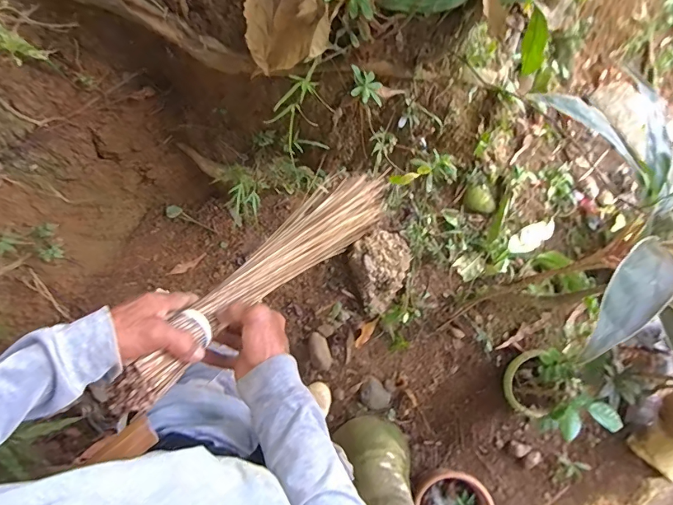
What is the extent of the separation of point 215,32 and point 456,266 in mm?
913

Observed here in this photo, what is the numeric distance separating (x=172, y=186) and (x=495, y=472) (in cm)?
129.2

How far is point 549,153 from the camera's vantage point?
4.847ft

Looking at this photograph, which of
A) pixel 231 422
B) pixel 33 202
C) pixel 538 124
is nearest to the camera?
pixel 231 422

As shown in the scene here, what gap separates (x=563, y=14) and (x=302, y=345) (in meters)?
1.290

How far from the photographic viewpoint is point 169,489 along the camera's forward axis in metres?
0.334

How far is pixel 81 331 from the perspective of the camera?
394 millimetres

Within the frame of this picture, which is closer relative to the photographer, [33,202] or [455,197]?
[33,202]

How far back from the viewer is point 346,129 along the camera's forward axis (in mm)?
1084

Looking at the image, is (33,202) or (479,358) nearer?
(33,202)

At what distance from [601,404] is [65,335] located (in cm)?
112.0

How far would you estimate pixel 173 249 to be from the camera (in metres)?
1.250

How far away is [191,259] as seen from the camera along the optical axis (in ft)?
4.112

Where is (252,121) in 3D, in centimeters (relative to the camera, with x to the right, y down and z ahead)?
(-20.1, -31.5, 103.5)

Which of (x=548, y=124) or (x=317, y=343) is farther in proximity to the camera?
(x=548, y=124)

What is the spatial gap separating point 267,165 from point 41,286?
0.630 m

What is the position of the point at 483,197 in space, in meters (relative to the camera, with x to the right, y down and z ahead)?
(0.453, -0.169, 1.307)

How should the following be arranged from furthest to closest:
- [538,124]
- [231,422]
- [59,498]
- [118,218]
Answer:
[538,124] > [118,218] > [231,422] > [59,498]

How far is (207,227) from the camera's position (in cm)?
127.8

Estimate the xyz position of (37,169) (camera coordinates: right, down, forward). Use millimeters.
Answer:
(-650, -181, 953)

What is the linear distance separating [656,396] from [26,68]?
1788mm

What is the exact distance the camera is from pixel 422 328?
1.293m

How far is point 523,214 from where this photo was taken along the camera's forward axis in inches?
55.37
